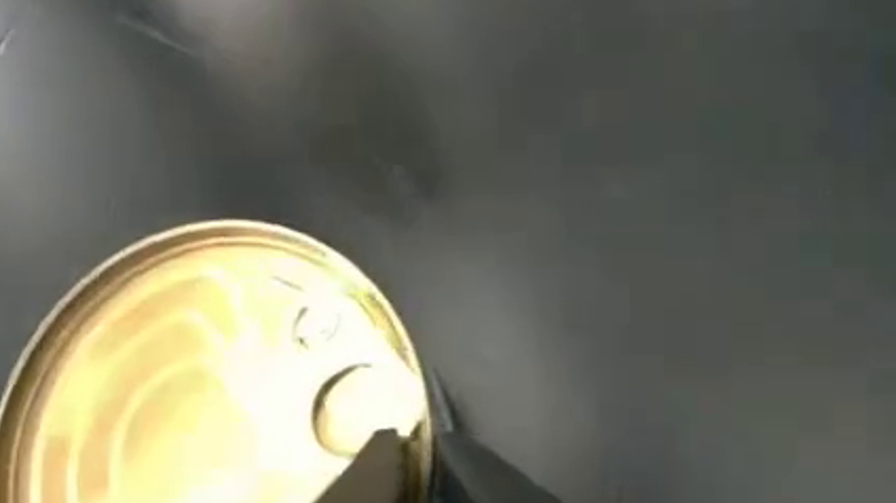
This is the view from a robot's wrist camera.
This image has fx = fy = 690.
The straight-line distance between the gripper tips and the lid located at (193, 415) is 4.8 cm.
